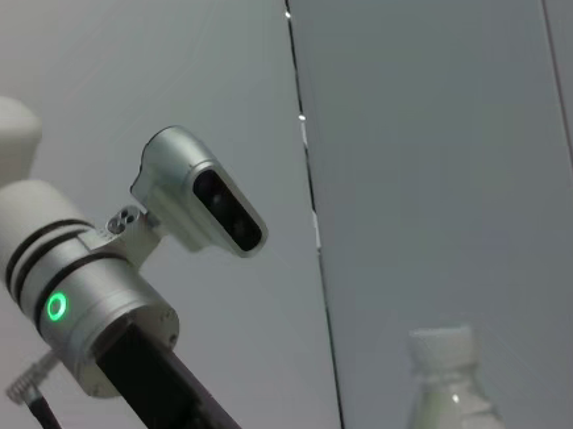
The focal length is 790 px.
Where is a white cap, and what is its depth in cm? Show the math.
Pixel: (437, 349)
Edge pixels: (410, 352), (475, 347)
Apparent size = √((475 − 410)² + (352 − 347)²) = 65 px
Real size ≈ 3.2 cm
Depth = focal length × real size ÷ apparent size = 790 × 3.2 ÷ 65 = 38.9 cm
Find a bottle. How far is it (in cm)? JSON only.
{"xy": [455, 408], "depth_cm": 37.5}
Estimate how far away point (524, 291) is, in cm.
71.4
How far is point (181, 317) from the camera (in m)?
0.88
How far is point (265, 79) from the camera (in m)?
0.99
